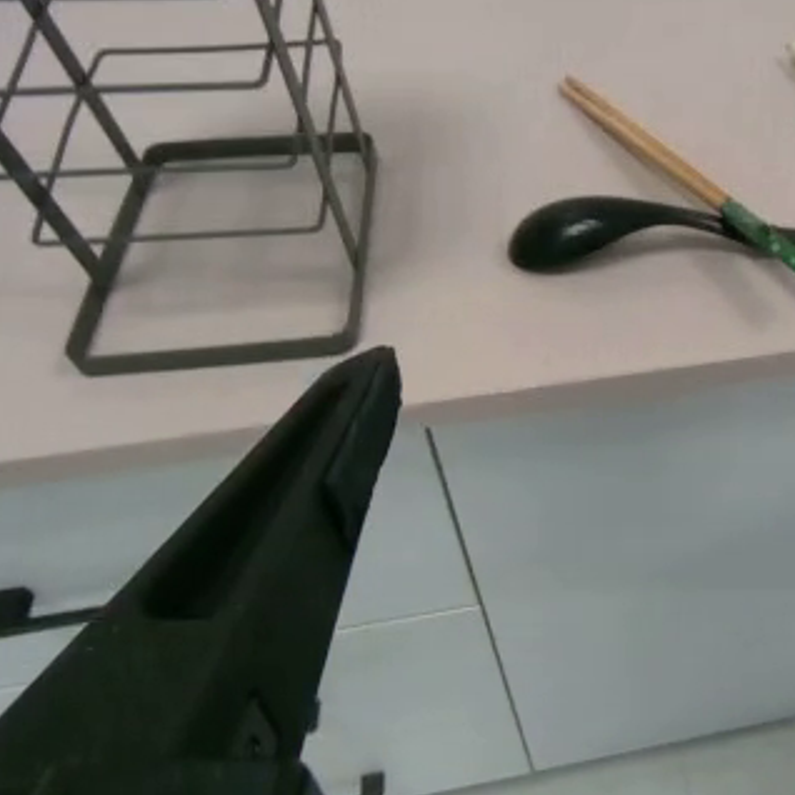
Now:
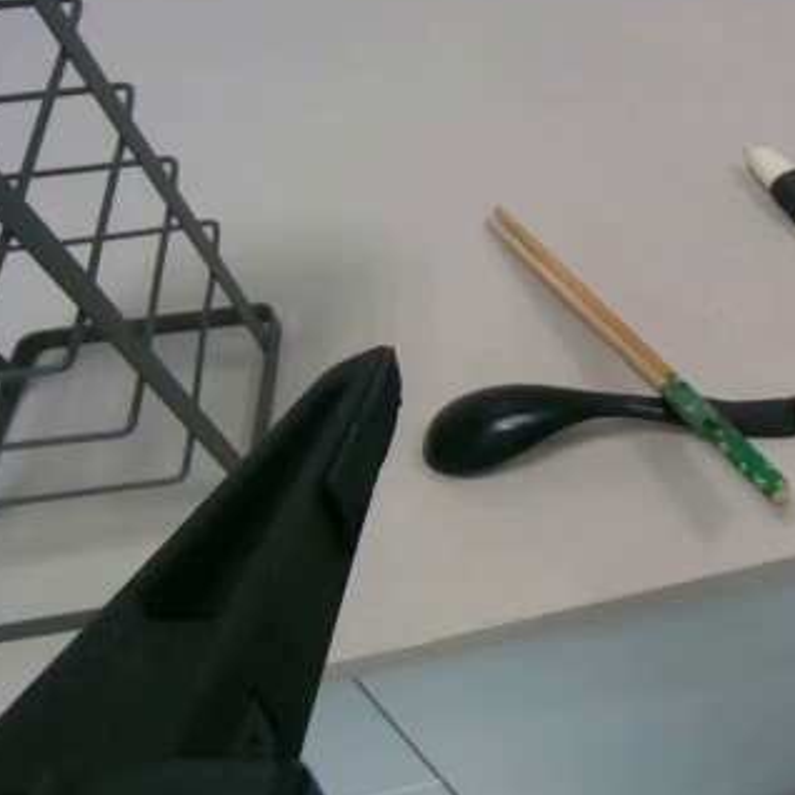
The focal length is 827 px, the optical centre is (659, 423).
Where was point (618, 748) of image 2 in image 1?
[643, 588]
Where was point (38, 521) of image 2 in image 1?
[168, 288]
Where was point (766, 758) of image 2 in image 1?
[769, 634]
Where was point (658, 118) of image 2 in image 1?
[710, 16]
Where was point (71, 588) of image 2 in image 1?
[202, 337]
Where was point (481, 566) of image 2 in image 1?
[560, 336]
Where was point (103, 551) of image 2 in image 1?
[228, 312]
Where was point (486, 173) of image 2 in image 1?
[555, 49]
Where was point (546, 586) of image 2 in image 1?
[617, 353]
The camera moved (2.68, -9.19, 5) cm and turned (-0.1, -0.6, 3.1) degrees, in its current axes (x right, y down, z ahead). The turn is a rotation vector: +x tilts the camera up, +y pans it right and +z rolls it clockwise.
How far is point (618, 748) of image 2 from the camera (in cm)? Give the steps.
Match in image 1: (643, 588)
Lens distortion: small
Without the rotation = (643, 588) rotated by (0.1, 0.6, -3.1) degrees = (661, 587)
Shift in y = 587 − 748 = -161 px
Pixels from centre = 587 − 423 = 164 px
Depth = (focal length × move down − pixels from centre × move ahead) ÷ shift = (827 × (-9.19) − 164 × 5) ÷ (-161) = (-7600.13 − 820) ÷ (-161) = -8420.13 ÷ (-161) = 52.3 cm
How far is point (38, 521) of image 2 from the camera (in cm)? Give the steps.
Match in image 1: (168, 288)
Lens distortion: small
Without the rotation = (168, 288) rotated by (0.1, 0.6, -3.1) degrees = (173, 314)
Shift in y = 314 − 521 = -207 px
Pixels from centre = 314 − 423 = -109 px
Depth = (focal length × move down − pixels from centre × move ahead) ÷ shift = (827 × (-9.19) − (-109) × 5) ÷ (-207) = (-7600.13 − (-545)) ÷ (-207) = -7055.13 ÷ (-207) = 34.1 cm
